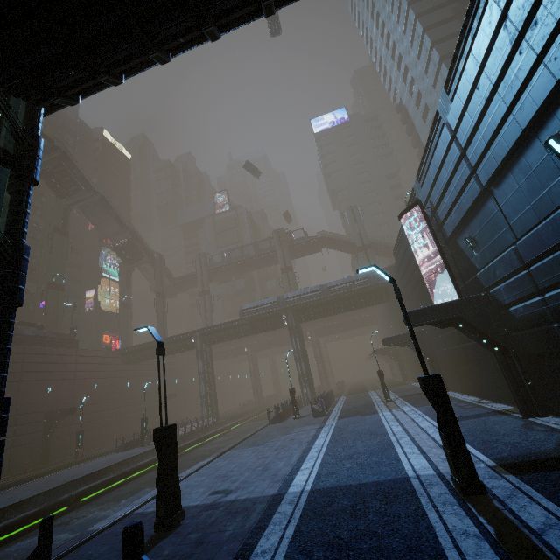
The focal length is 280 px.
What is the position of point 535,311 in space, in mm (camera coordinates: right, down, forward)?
(8691, 1055, 9508)

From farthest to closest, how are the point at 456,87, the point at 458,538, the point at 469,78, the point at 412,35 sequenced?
the point at 412,35, the point at 456,87, the point at 469,78, the point at 458,538

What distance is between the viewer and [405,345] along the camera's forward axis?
23391mm

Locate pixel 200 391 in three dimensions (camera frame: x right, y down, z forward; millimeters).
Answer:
(-10552, 14867, 37312)

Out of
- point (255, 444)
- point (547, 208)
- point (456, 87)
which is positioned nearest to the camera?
point (547, 208)

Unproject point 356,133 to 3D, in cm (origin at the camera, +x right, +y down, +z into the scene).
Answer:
(1984, -3798, 7256)

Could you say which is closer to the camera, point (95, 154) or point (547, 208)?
point (547, 208)

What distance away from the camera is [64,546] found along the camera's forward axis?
8703mm

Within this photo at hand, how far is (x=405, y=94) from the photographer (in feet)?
160

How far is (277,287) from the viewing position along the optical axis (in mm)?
69062

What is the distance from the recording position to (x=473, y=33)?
9.33m

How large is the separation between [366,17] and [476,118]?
68.0 meters

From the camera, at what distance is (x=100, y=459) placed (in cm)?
2373

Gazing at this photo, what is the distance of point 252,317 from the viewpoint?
37.8 m

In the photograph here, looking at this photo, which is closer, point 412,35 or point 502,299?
point 502,299

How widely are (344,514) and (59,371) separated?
38088 mm

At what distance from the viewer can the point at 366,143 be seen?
71000 millimetres

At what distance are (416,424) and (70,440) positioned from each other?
123ft

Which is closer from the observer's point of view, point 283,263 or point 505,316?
point 505,316

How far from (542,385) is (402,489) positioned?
25.8ft

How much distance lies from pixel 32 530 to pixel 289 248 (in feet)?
152

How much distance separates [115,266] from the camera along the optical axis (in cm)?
5962

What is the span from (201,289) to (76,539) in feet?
150
